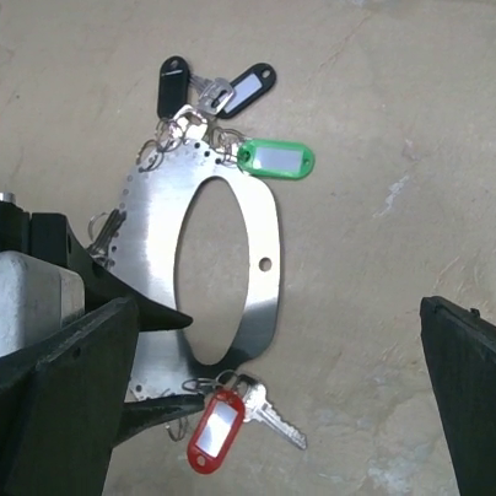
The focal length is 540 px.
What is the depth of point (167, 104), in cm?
36.4
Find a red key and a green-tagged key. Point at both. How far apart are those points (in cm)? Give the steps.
Red key: at (220, 422), depth ~ 30.2 cm
Green-tagged key: at (274, 158), depth ~ 33.0 cm
Offset across the image ~ 15.5 cm
Depth offset = 33.0 - 30.2 = 2.8 cm
Total distance = sqrt(offset across the image**2 + depth offset**2) = sqrt(15.5**2 + 2.8**2) = 15.8 cm
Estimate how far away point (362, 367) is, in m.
0.287
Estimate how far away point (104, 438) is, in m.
0.119
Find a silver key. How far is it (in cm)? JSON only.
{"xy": [259, 409], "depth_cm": 29.8}
